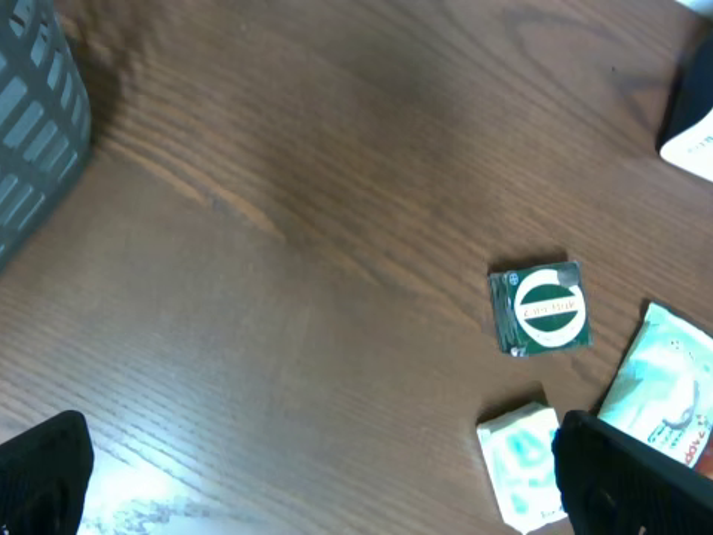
For the green packet, the width is 6.6 centimetres.
The picture puts the green packet at a depth of 34.5 centimetres.
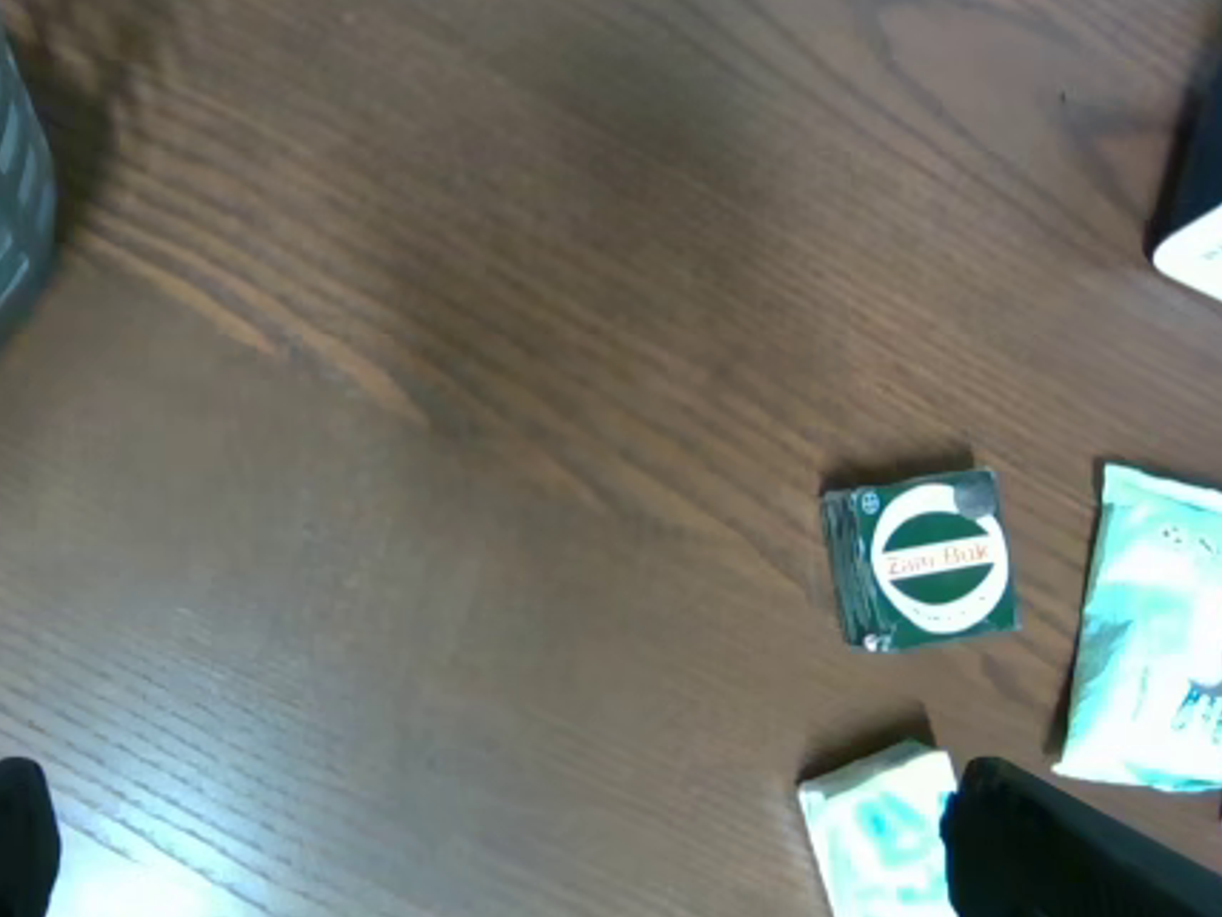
The picture puts the green packet located at x=920, y=555 at a depth of 34.4 centimetres.
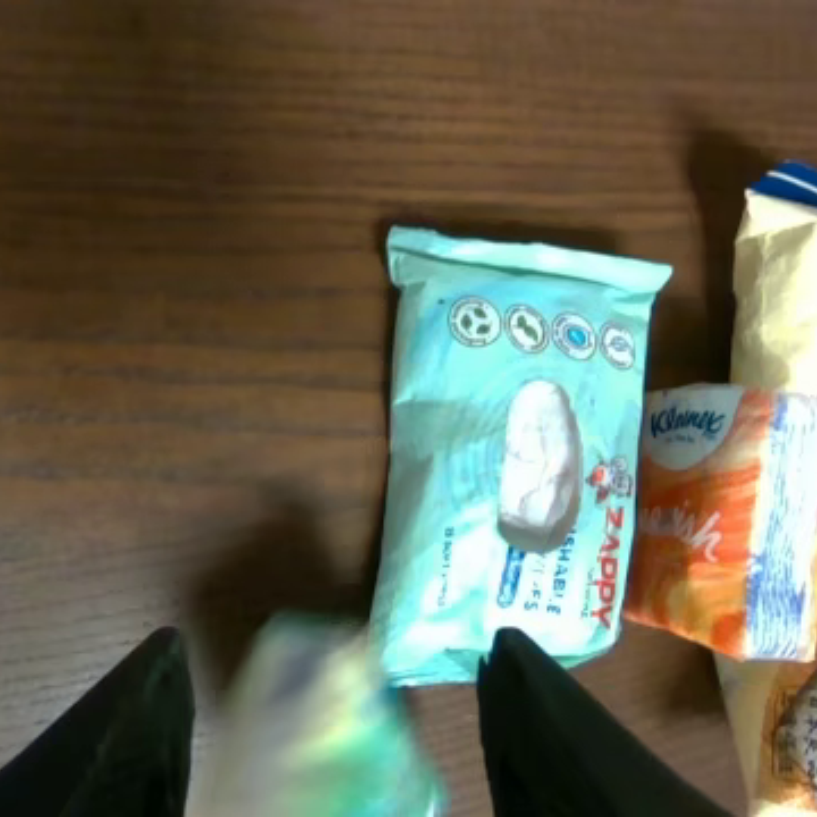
The picture puts the green packet located at x=523, y=314 at a depth of 19.9 centimetres.
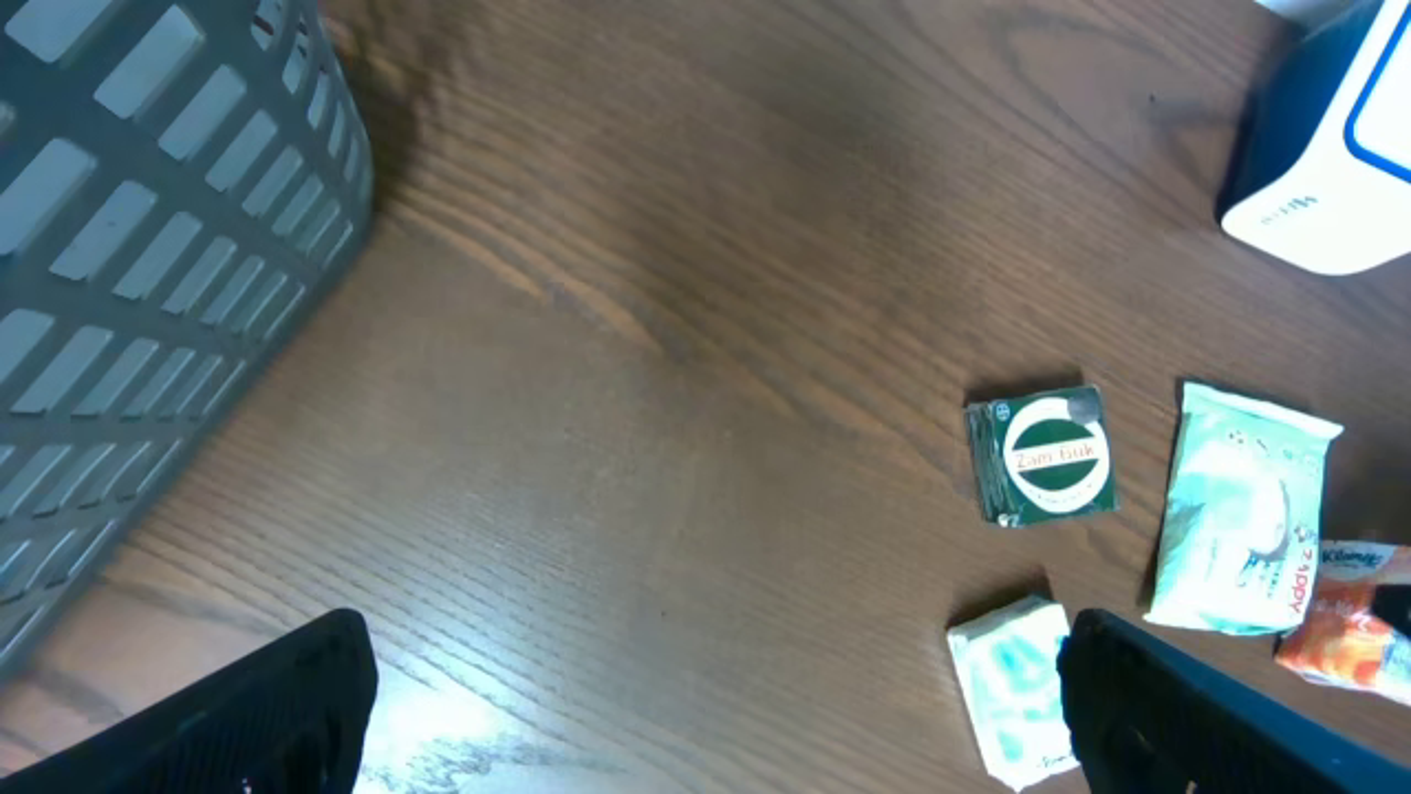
The picture puts the grey slatted basket at a depth of 18.2 centimetres.
